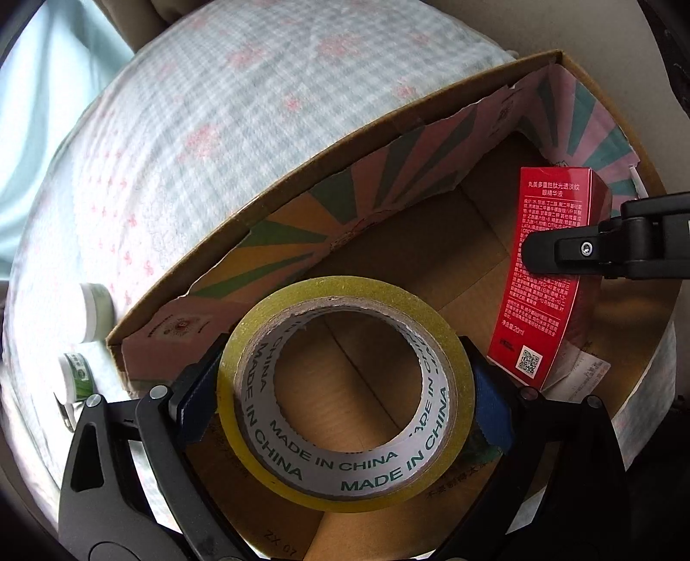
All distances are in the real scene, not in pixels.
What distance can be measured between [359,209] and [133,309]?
0.124 m

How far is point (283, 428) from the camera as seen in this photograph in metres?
0.108

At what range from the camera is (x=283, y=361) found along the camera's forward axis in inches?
6.96

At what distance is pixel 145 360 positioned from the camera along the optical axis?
0.108 m

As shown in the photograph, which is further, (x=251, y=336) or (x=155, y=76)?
(x=155, y=76)

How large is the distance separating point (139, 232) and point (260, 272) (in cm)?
18.9

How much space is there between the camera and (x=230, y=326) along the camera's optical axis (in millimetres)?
172

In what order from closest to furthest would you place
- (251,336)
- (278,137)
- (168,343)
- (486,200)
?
(251,336) → (168,343) → (486,200) → (278,137)

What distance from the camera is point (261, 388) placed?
0.103 meters

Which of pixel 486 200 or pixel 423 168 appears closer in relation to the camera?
pixel 423 168

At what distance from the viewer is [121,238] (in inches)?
8.41

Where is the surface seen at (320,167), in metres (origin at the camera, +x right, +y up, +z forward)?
(-0.009, 0.035, 0.092)

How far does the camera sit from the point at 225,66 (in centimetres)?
22.3

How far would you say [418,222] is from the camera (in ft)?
0.576

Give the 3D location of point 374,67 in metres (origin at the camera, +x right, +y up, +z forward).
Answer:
(0.027, 0.187, 0.201)

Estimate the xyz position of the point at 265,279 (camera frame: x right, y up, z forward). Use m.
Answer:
(-0.045, -0.008, 0.143)

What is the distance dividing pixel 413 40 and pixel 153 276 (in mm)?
355

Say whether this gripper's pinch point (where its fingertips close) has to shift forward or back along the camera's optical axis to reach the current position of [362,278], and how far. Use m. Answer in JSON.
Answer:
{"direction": "back", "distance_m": 0.039}

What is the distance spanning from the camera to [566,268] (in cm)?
7.9

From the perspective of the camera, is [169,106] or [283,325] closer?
[283,325]

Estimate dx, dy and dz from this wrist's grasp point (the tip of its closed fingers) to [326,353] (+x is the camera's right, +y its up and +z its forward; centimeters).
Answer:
(-1.3, -2.6, 4.6)

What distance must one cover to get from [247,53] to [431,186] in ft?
0.882

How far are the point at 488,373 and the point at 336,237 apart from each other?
0.355ft

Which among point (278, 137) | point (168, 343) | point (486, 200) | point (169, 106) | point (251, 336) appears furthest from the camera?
point (169, 106)

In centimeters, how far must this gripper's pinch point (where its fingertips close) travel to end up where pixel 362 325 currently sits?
4.9

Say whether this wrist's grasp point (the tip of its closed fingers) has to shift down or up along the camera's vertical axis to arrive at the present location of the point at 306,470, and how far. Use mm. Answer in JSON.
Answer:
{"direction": "down", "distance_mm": 52}

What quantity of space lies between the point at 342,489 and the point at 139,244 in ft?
0.881
